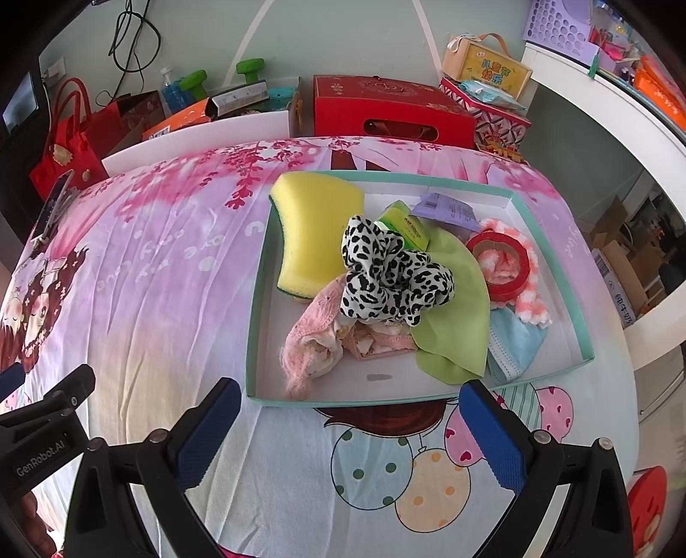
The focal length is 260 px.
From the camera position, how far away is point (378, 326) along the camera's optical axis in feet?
0.571

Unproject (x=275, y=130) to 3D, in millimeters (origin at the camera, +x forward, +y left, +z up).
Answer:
(361, 121, 289)

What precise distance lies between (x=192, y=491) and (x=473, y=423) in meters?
0.189

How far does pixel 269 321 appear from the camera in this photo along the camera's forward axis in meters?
0.200

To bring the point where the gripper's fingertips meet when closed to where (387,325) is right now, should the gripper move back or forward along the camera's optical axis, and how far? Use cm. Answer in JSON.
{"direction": "forward", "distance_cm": 4.5}

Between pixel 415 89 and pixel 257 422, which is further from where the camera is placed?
pixel 415 89

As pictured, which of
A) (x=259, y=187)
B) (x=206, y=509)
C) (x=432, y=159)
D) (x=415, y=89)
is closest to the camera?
(x=206, y=509)

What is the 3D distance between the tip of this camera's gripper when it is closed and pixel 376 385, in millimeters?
60

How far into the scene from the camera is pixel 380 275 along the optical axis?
14.4 centimetres

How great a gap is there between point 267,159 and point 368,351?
0.297 m

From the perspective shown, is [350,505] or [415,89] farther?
[415,89]

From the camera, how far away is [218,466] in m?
0.144

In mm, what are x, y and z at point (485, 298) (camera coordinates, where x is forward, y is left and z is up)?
(168, -97, 4)

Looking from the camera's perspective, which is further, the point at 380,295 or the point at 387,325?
the point at 387,325

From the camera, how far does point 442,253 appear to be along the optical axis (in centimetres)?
18.9

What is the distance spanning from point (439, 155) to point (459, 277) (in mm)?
284

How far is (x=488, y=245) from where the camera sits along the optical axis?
19.2 cm

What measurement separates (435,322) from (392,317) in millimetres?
41

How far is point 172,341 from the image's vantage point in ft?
0.606

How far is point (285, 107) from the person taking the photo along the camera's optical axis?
1.505 ft

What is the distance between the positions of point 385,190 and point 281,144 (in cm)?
18.9

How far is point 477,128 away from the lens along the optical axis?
470 millimetres

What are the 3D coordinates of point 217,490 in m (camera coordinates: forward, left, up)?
(0.134, 0.091, -0.131)

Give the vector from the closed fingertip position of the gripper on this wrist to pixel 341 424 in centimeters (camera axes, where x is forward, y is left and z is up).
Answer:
(4.0, 0.5, -4.7)

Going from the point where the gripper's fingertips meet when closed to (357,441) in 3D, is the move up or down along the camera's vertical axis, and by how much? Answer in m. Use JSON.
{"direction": "down", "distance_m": 0.058}

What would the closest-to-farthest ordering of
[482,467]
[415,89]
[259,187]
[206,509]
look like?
[206,509], [482,467], [259,187], [415,89]

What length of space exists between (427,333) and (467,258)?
63mm
